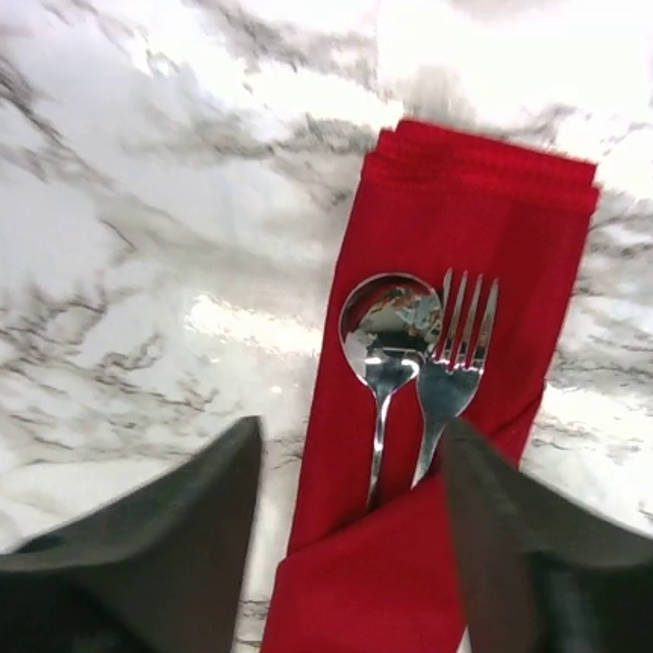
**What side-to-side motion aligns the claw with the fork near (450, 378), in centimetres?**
3.4 centimetres to the right

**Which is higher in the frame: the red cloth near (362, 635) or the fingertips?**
the fingertips

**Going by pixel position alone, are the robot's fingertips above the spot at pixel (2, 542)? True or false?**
true

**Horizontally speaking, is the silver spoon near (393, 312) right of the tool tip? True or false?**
true

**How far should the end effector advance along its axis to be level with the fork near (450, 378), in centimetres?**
5.0 centimetres

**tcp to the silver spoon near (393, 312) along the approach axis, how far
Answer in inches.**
2.5 inches

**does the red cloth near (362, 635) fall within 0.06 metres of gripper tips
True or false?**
false

